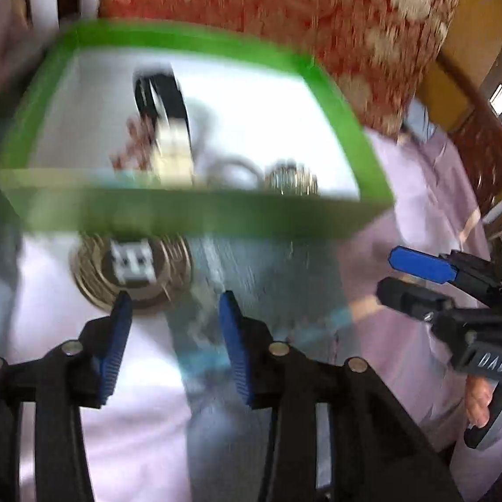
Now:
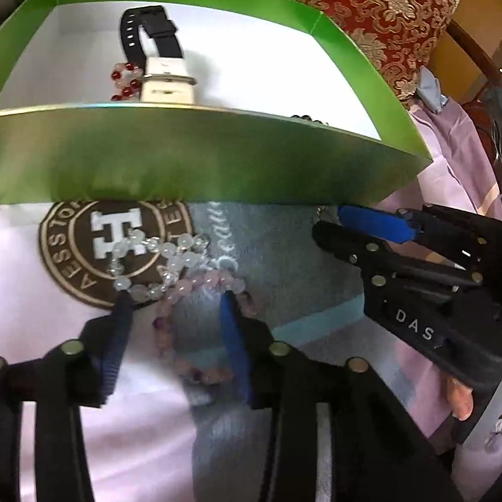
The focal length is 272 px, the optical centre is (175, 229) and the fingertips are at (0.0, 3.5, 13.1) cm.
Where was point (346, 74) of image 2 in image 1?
[331, 120]
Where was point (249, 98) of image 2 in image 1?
[243, 146]
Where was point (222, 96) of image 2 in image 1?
[221, 145]
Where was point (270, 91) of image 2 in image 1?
[262, 138]
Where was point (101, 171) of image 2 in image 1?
[119, 213]
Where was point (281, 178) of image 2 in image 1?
[263, 222]
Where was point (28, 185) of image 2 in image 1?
[61, 219]
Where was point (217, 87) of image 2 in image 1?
[216, 136]
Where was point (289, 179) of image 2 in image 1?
[270, 223]
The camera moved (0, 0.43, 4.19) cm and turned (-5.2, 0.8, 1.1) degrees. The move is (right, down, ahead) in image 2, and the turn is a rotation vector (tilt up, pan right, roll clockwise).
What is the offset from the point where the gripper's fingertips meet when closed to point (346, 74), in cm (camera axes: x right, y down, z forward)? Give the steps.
Match in image 1: (331, 120)
Lens distortion: too large to triangulate
Depth by eye: about 18.7 cm
Right of the camera: about 16.2 cm
Down from the camera: about -14.7 cm
Offset = (right, down, depth) - fingertips = (16.2, -14.7, 18.7) - (0.0, 3.5, 13.1) = (16.2, -18.2, 5.6) cm
Between the fingers? no
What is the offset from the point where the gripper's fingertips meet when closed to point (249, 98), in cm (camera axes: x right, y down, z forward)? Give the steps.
Match in image 1: (243, 146)
Lens distortion: too large to triangulate
Depth by eye: about 20.3 cm
Right of the camera: about 6.2 cm
Down from the camera: about -11.0 cm
Offset = (right, down, depth) - fingertips = (6.2, -11.0, 20.3) - (0.0, 3.5, 13.1) = (6.2, -14.5, 7.2) cm
Between the fingers? no
